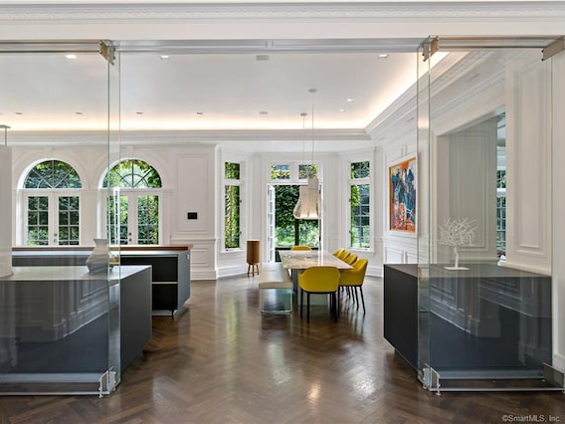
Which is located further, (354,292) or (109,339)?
(354,292)

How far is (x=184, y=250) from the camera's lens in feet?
18.5

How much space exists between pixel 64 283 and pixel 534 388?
4.05 m

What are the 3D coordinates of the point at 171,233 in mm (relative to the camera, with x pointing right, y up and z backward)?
(-2568, -493, -8439)

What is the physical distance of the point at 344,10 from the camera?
3069mm

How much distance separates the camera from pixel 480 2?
3.07 metres

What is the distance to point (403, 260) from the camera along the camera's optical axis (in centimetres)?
769

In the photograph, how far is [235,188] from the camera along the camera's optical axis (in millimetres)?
9444

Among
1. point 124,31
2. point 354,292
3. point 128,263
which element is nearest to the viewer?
point 124,31

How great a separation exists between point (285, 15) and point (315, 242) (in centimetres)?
856

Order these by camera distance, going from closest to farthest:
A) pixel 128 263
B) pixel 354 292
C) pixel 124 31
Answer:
pixel 124 31 < pixel 128 263 < pixel 354 292

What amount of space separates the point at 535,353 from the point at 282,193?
8.81 meters

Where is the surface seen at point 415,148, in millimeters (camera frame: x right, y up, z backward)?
(2469, 1179, -6983)

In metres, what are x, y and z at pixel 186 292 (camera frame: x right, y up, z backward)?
(-1.51, -1.26, -5.74)

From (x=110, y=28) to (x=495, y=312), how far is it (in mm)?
4099

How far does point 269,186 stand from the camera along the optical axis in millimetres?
9735

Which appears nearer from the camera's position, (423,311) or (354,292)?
(423,311)

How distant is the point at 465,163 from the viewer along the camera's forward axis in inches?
138

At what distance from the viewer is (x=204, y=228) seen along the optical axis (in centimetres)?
850

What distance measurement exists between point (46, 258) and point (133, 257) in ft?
6.56

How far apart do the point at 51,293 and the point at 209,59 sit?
10.6 ft

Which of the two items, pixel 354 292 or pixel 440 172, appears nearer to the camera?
pixel 440 172

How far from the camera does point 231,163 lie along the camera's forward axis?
369 inches
